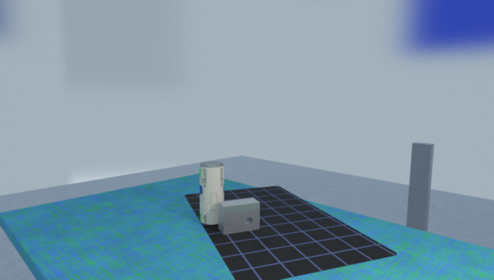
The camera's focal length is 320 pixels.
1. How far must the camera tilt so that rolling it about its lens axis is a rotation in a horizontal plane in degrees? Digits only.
83
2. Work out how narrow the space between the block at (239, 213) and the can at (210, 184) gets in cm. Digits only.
1.3
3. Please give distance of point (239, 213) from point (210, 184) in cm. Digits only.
8.7
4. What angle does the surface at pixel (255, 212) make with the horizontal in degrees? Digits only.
90
